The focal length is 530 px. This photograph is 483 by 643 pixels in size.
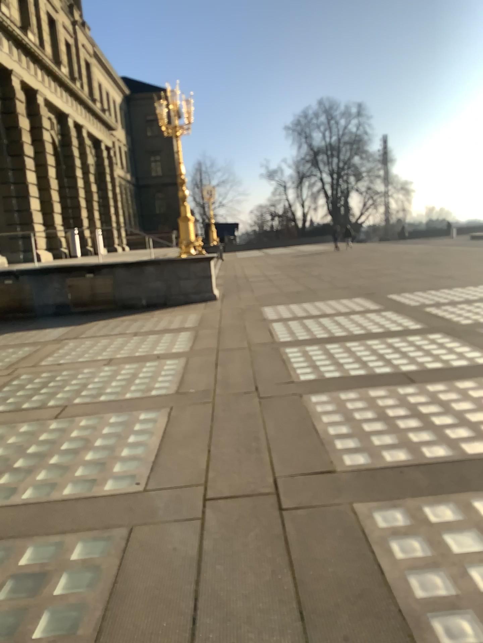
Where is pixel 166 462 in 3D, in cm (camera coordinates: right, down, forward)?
(-53, 105, 374)

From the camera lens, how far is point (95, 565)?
2.59 m

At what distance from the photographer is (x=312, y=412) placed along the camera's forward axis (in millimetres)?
4453

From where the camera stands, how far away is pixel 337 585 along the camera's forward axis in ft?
7.51

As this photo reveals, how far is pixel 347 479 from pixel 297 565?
34.5 inches

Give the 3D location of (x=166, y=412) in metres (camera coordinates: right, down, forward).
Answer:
(-0.68, 0.89, 4.82)

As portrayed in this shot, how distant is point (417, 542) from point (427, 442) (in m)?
1.21

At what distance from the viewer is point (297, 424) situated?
166 inches

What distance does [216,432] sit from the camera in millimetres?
4227

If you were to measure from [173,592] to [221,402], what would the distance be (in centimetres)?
264

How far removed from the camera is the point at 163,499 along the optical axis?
3176 mm

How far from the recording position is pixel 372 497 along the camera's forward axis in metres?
2.99

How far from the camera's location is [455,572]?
2.30 m

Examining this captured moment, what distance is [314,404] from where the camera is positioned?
4.62 metres

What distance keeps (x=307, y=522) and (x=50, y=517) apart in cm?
148

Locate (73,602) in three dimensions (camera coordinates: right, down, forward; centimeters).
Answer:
(-74, 128, 233)
